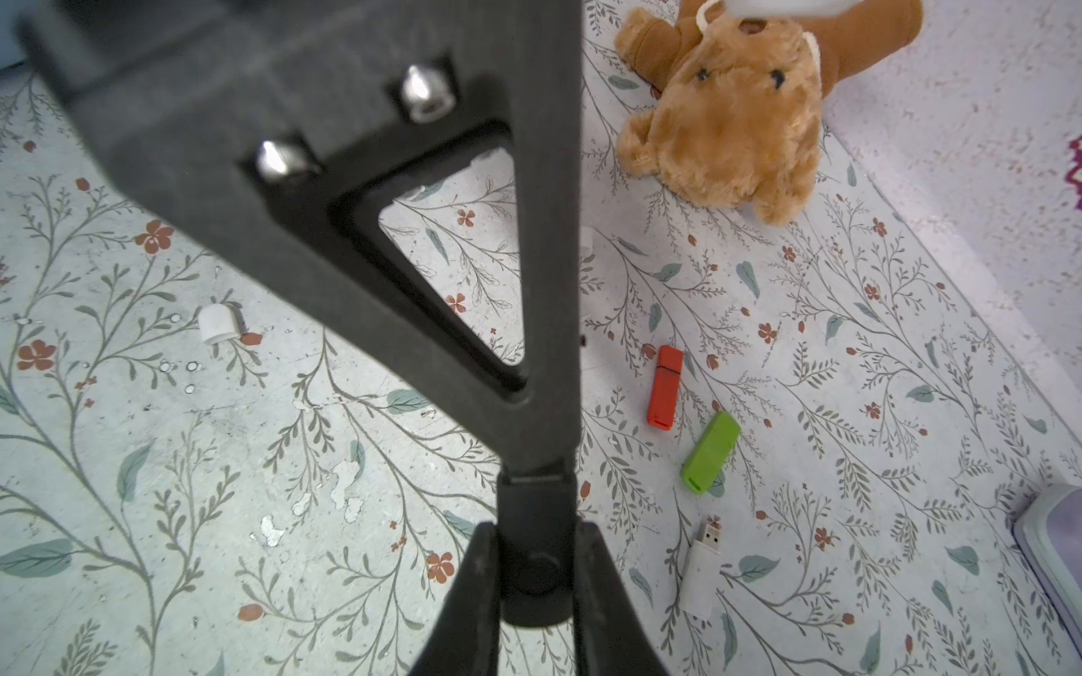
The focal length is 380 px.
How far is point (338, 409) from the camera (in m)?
0.223
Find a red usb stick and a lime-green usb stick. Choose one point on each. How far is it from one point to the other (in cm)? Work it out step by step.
Red usb stick: pixel (670, 357), depth ≈ 27.5 cm
Lime-green usb stick: pixel (708, 458), depth ≈ 25.9 cm
Gap across the image ≈ 6.6 cm
Depth gap = 27.5 − 25.9 = 1.6 cm
Distance = √(gap across the image² + depth gap²) = √(6.6² + 1.6²) = 6.8 cm
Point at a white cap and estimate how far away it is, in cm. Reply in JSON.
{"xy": [220, 327], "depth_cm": 21.4}
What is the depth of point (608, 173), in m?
0.318
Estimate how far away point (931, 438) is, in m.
0.321
